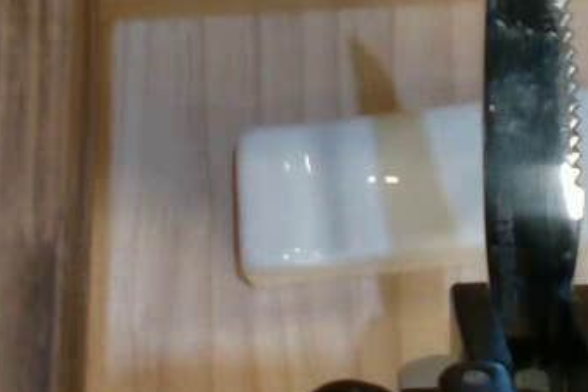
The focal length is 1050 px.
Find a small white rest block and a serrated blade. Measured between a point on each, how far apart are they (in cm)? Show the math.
Small white rest block: at (377, 195), depth ≈ 28.2 cm
Serrated blade: at (531, 122), depth ≈ 17.2 cm
Offset in the image plane ≈ 2.6 cm
Depth offset = 28.2 - 17.2 = 11.0 cm
Distance = √(offset in the image plane² + depth offset²) = √(2.6² + 11.0²) = 11.3 cm
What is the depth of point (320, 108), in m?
0.309
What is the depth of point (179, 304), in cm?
30.0
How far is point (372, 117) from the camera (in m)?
0.291
